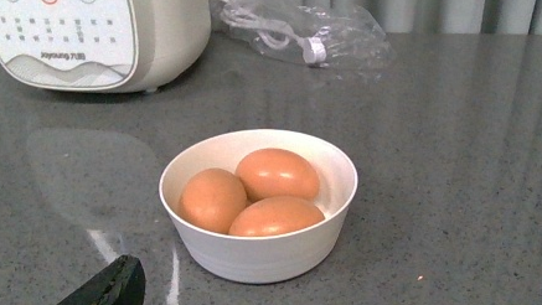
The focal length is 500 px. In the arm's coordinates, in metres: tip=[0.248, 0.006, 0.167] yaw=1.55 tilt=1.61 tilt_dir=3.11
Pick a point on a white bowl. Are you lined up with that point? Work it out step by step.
White bowl: at (258, 252)
Spot straight below the gripper: below the picture
Offset right in the picture ≈ -0.029 m
Offset up in the picture ≈ 0.127 m
Picture right, in the arm's axes = (cos(yaw), sin(yaw)) = (cos(1.55), sin(1.55)) = (0.021, 1.000)
Picture up, in the arm's axes = (-sin(yaw), cos(yaw)) = (-1.000, 0.021)
Move = offset right * picture right + offset up * picture up = -0.029 * (0.021, 1.000) + 0.127 * (-1.000, 0.021) = (-0.128, -0.026) m
Goal = tip + move = (0.248, 0.006) + (-0.128, -0.026) = (0.120, -0.020) m
Distance to move = sqrt((-0.128)^2 + (-0.026)^2) = 0.131 m
Lined up (within 0.02 m)? 0.131 >= 0.02, so no
